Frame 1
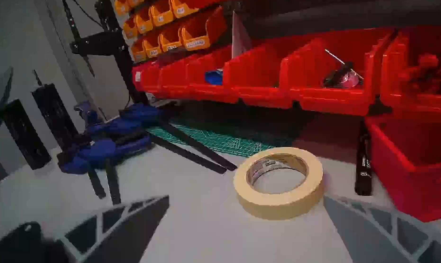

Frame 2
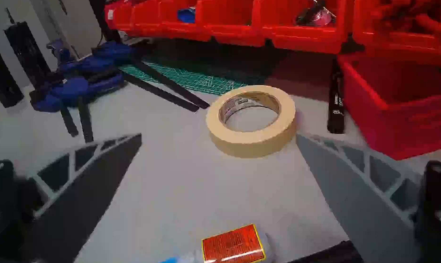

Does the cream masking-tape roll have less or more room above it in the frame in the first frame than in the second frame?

More

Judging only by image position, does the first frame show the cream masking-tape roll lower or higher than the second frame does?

Lower

